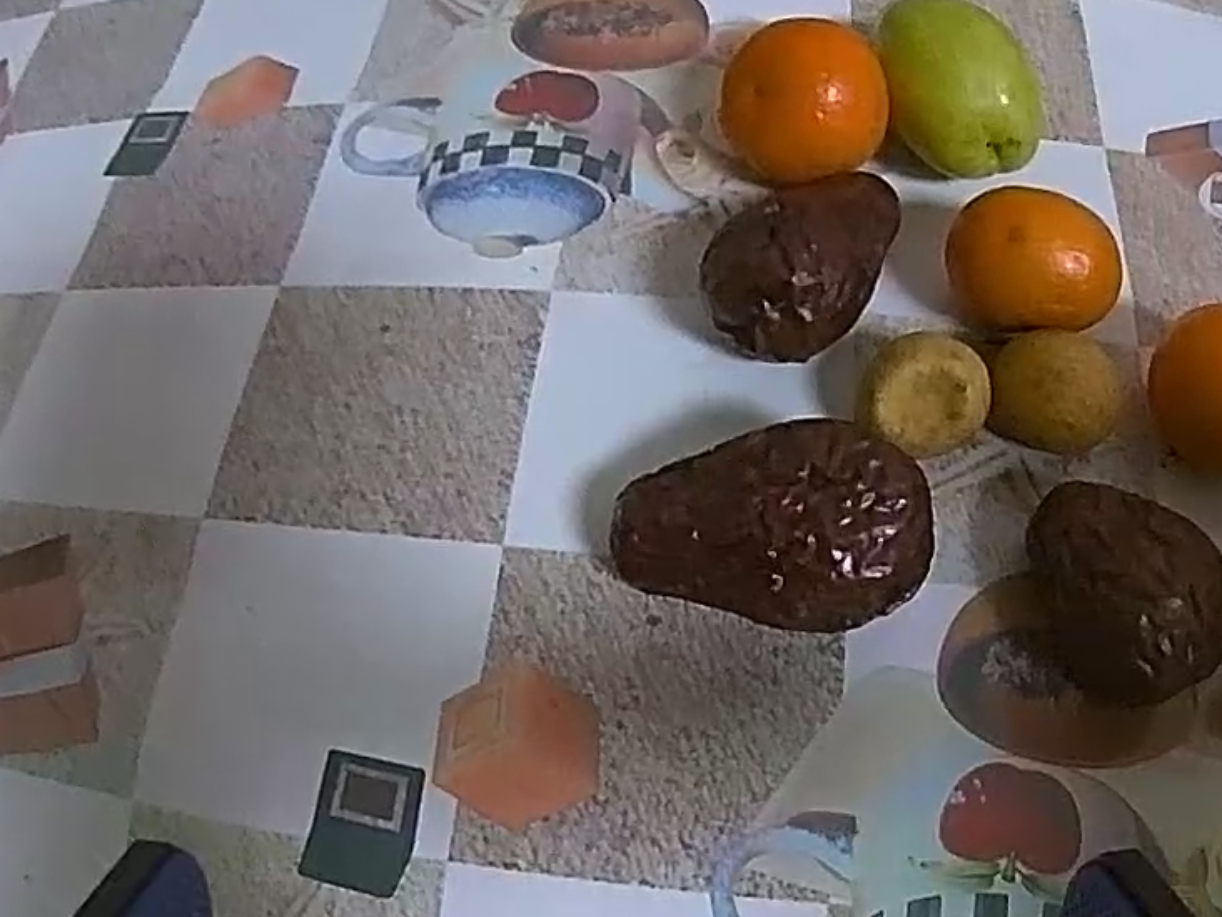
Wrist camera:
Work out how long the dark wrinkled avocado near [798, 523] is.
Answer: The overall length of the dark wrinkled avocado near [798, 523] works out to 5.5 centimetres.
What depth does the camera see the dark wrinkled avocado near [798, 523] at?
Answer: The dark wrinkled avocado near [798, 523] appears at a camera distance of 16.6 centimetres.
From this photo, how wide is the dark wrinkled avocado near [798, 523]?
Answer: The dark wrinkled avocado near [798, 523] has a width of 3.4 centimetres.
